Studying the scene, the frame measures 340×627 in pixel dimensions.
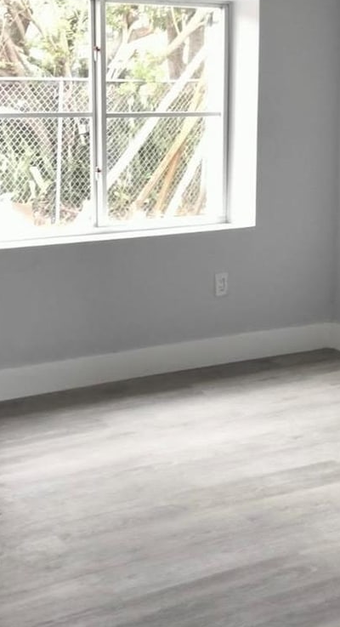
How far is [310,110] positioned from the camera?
204 inches

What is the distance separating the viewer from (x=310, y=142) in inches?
205

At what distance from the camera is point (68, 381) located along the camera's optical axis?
4649 mm

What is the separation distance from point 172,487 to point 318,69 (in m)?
2.64

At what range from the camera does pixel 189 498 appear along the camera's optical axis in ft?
11.2

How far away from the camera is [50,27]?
14.9 feet

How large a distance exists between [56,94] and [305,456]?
2.05 metres

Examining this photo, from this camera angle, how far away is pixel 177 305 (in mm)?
4928

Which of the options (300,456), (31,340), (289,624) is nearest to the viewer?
(289,624)

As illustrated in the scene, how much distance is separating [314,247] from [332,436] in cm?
159

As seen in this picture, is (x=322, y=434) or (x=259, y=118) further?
(x=259, y=118)

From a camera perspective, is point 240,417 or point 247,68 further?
point 247,68

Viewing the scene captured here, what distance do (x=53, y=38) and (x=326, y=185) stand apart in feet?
5.56

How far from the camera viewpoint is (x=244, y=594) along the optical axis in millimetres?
2750

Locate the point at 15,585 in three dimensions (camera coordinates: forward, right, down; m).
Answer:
(2.78, -0.44, 0.77)

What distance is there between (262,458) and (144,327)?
4.15ft

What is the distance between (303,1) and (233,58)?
1.48ft

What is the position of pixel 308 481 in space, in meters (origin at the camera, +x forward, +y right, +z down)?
(3.56, 0.50, 0.60)

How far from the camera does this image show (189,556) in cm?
297

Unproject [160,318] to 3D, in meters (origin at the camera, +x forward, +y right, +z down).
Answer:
(4.88, -0.05, 0.03)

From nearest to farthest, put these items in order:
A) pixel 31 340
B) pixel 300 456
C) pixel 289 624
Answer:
pixel 289 624
pixel 300 456
pixel 31 340

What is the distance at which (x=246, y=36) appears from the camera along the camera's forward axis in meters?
5.00
